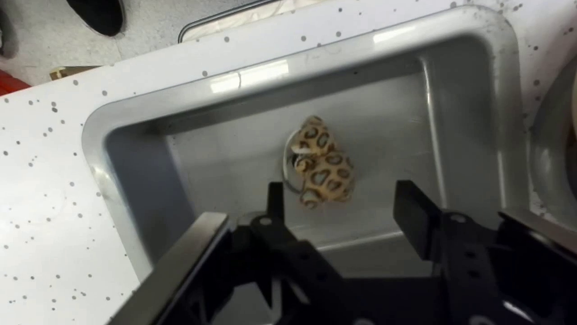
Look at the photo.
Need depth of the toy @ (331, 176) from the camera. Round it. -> Relative to the camera, the toy @ (331, 176) sits at a depth of 0.24 meters.
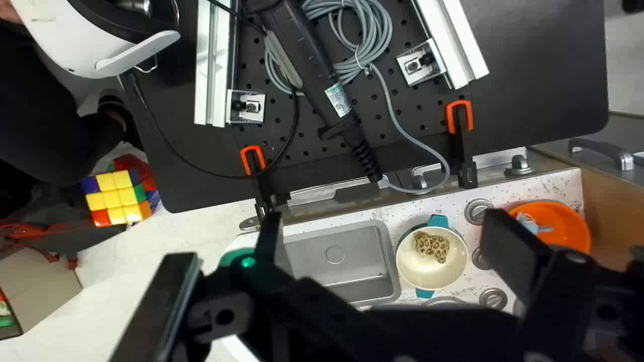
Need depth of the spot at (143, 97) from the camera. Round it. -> Relative to the camera, the spot at (143, 97) sits at a depth of 0.53 meters.
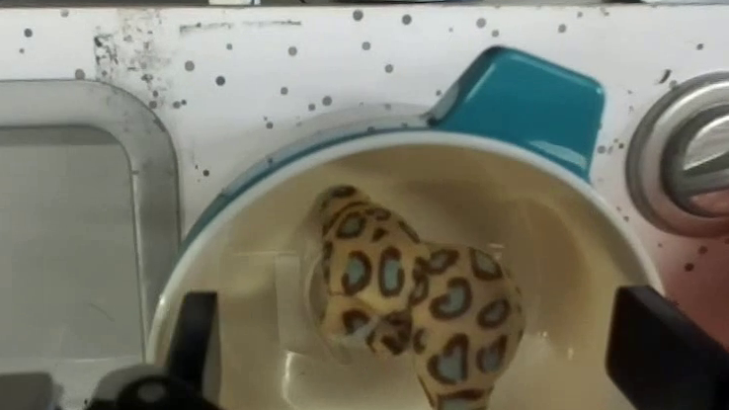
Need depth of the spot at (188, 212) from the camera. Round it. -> Relative to the camera, the spot at (188, 212) sits at a depth of 0.23 meters.
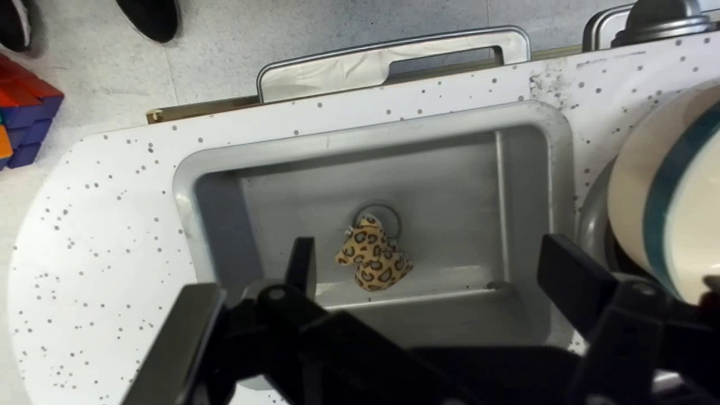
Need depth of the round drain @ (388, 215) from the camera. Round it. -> Relative to the camera, the round drain @ (388, 215) sits at a depth of 0.34 meters.
